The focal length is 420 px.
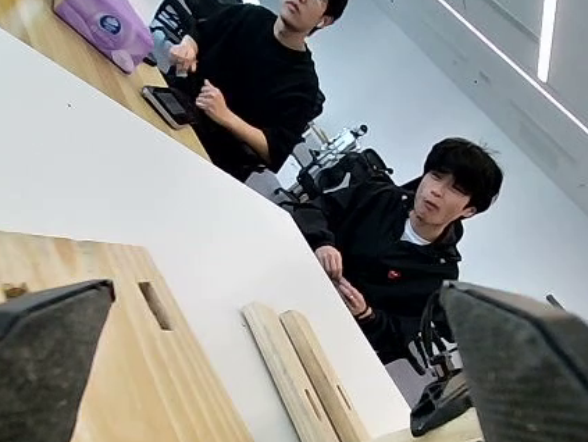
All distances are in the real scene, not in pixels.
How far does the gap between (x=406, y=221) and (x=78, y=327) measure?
1126 millimetres

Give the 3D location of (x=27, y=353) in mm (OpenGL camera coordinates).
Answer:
(-40, -20, -60)

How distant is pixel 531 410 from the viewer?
6.4 cm

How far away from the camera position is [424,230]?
113.0 cm

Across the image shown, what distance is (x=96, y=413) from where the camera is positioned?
6.95 inches

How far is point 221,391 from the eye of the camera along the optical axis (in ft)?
0.867

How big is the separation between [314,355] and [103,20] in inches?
22.76

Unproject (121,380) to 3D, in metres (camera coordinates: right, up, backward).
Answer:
(-0.086, -0.079, -0.200)

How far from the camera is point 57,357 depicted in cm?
7.0

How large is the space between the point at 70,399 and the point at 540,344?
3.20 inches

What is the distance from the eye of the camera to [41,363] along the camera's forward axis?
64 millimetres

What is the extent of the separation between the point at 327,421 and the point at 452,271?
844mm

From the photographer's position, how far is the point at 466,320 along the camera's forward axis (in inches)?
3.39

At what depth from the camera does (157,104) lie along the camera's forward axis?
723mm

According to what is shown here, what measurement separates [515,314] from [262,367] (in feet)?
1.124

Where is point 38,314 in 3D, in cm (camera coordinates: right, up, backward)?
(-4.0, -1.5, -6.3)

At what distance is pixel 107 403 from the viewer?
184mm
